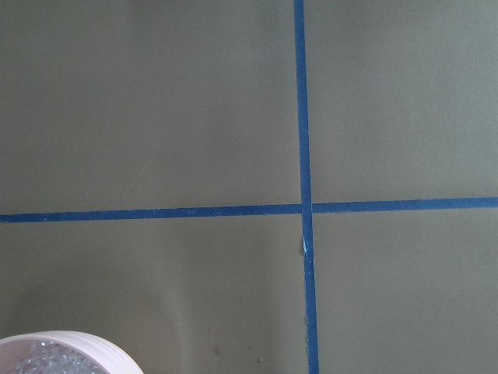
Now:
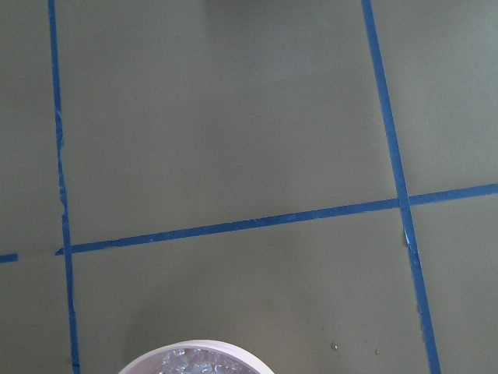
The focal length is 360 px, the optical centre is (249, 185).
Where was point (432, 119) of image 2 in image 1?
[347, 126]
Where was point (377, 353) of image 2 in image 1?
[259, 361]
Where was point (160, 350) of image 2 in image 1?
[12, 338]
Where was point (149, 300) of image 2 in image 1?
[35, 282]
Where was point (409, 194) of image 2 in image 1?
[313, 201]
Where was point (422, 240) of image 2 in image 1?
[320, 250]
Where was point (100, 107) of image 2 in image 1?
[9, 71]
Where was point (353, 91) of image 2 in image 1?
[272, 86]
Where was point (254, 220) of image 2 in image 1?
[154, 210]
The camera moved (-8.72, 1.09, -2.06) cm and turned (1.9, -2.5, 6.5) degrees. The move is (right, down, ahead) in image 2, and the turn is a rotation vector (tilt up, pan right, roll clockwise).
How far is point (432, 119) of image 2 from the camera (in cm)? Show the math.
Same point in image 1: (347, 126)
Lens distortion: small
Corrected for the turn = (347, 126) rotated by (-1.9, 2.5, -6.5) degrees = (357, 126)
Parallax in x = 357 − 432 = -75 px
Pixels from centre = 357 − 249 = 108 px
Depth = (focal length × move right − pixels from centre × move ahead) ÷ parallax = (360 × (-8.72) − 108 × (-2.06)) ÷ (-75) = (-3139.2 − (-222.48)) ÷ (-75) = -2916.72 ÷ (-75) = 38.9 cm
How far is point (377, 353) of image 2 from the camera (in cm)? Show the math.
Same point in image 1: (259, 361)
Lens distortion: small
Corrected for the turn = (259, 361) rotated by (-1.9, 2.5, -6.5) degrees = (296, 373)
Parallax in x = 296 − 377 = -81 px
Pixels from centre = 296 − 249 = 47 px
Depth = (focal length × move right − pixels from centre × move ahead) ÷ parallax = (360 × (-8.72) − 47 × (-2.06)) ÷ (-81) = (-3139.2 − (-96.82)) ÷ (-81) = -3042.38 ÷ (-81) = 37.6 cm
